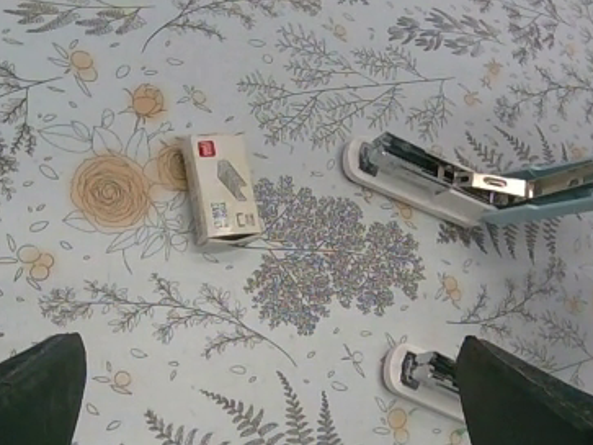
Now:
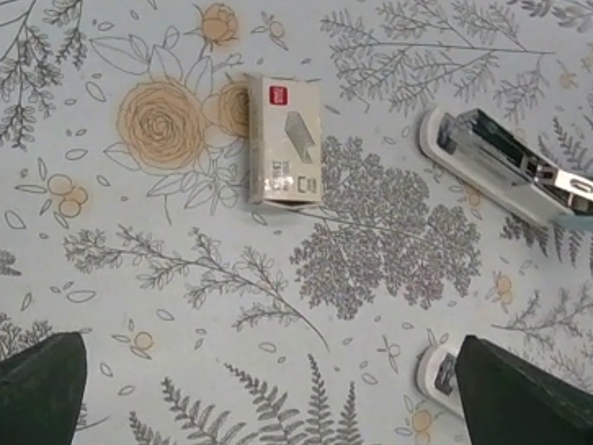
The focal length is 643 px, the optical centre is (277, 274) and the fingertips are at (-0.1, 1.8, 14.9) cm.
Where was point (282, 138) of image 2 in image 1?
[216, 183]
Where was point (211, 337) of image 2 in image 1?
[184, 368]
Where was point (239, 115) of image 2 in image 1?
[177, 172]
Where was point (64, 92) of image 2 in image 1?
[21, 176]
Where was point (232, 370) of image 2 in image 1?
[208, 395]
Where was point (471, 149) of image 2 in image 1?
[392, 169]
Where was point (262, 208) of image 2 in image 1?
[210, 247]
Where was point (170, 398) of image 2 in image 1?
[155, 427]
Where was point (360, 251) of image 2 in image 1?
[308, 272]
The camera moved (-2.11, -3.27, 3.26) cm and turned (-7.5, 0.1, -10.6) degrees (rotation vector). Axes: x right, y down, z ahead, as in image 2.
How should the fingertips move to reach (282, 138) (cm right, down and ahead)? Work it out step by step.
Same point in image 1: (216, 183)
Lens distortion: small
With the camera's turn undone = (216, 183) rotated by (7.5, -0.1, 10.6) degrees = (239, 85)
Shift in y = 85 - 138 = -53 px
Pixels from centre = 85 - 274 = -189 px
Depth = (focal length * move down - pixels from centre * move ahead) / shift = (643 * (-3.27) - (-189) * 3.26) / (-53) = (-2102.61 - (-616.14)) / (-53) = -1486.47 / (-53) = 28.0 cm
Right of the camera = (x - centre x) * depth / focal length = (282 - 277) * 28.0 / 643 = 0.2 cm
Down from the camera = (y - centre y) * depth / focal length = (138 - 274) * 28.0 / 643 = -5.9 cm
From the fingertips = (right, down, depth) - fingertips = (0.2, -5.9, 28.0) - (-0.1, 1.8, 14.9) = (0.3, -7.7, 13.1) cm
Between the fingers? no
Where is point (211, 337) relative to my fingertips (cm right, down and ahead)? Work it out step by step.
Same point in image 1: (184, 368)
Lens distortion: small
With the camera's turn undone = (184, 368) rotated by (7.5, -0.1, 10.6) degrees = (176, 265)
Shift in y = 265 - 337 = -72 px
Pixels from centre = 265 - 274 = -9 px
Depth = (focal length * move down - pixels from centre * move ahead) / shift = (643 * (-3.27) - (-9) * 3.26) / (-72) = (-2102.61 - (-29.34)) / (-72) = -2073.27 / (-72) = 28.8 cm
Right of the camera = (x - centre x) * depth / focal length = (211 - 277) * 28.8 / 643 = -3.0 cm
Down from the camera = (y - centre y) * depth / focal length = (337 - 274) * 28.8 / 643 = 2.8 cm
From the fingertips = (right, down, depth) - fingertips = (-3.0, 2.8, 28.8) - (-0.1, 1.8, 14.9) = (-2.9, 1.0, 13.9) cm
Between the fingers? no
